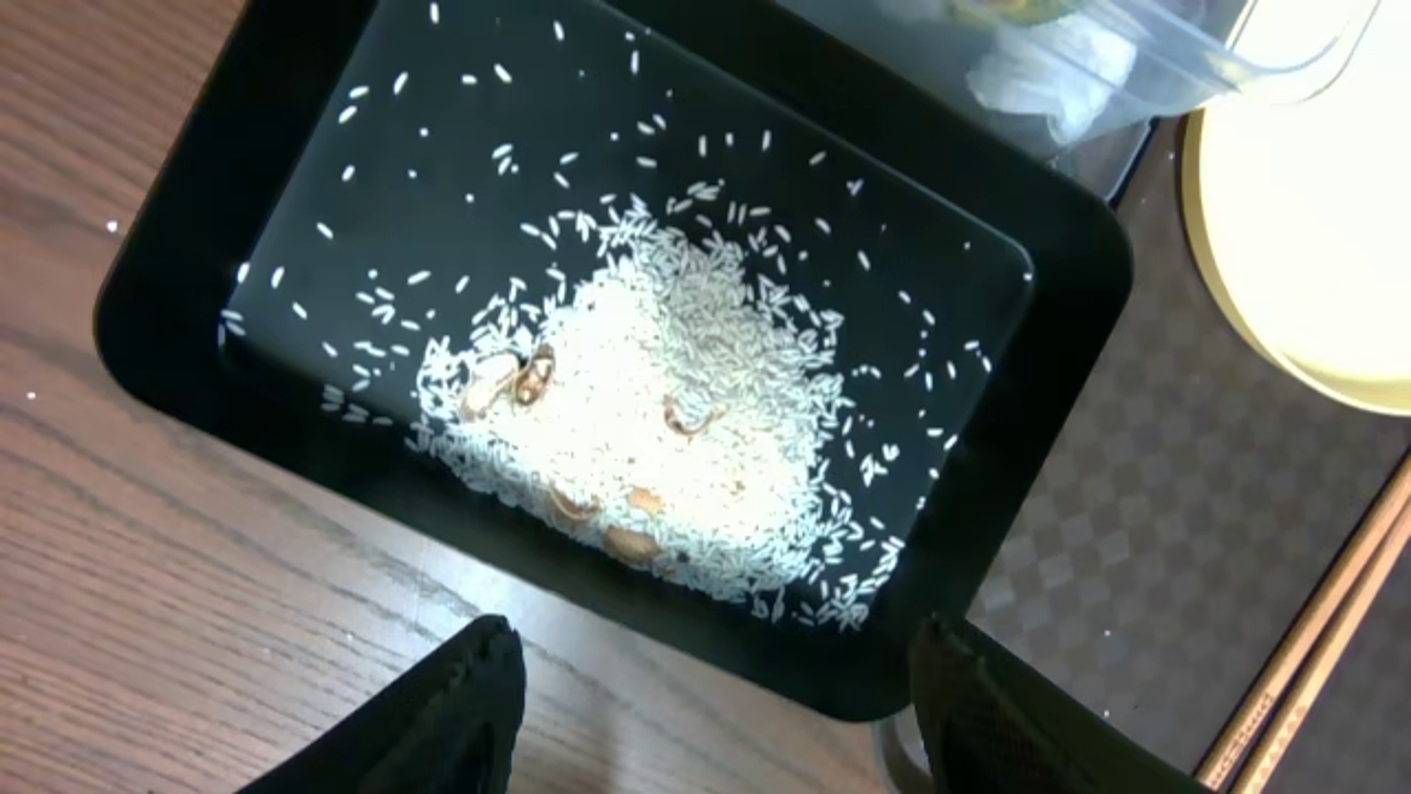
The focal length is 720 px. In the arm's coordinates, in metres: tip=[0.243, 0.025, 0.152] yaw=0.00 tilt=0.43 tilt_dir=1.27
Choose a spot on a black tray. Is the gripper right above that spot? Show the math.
Black tray: at (841, 671)
Where the gripper would land: (648, 473)
Error right in the picture ≈ 0.068 m
Error up in the picture ≈ -0.071 m
Picture right, in the arm's axes = (cos(yaw), sin(yaw)) = (cos(0.00), sin(0.00)) = (1.000, 0.000)
Picture up, in the arm's axes = (-sin(yaw), cos(yaw)) = (0.000, 1.000)
Move = error right * picture right + error up * picture up = 0.068 * (1.000, 0.000) + (-0.071) * (0.000, 1.000) = (0.068, -0.071) m
Goal = tip + move = (0.243, 0.025) + (0.068, -0.071) = (0.311, -0.046) m
Distance to move = sqrt(0.068^2 + (-0.071)^2) = 0.098 m
Lined up (within 0.02 m)? 0.098 >= 0.02, so no
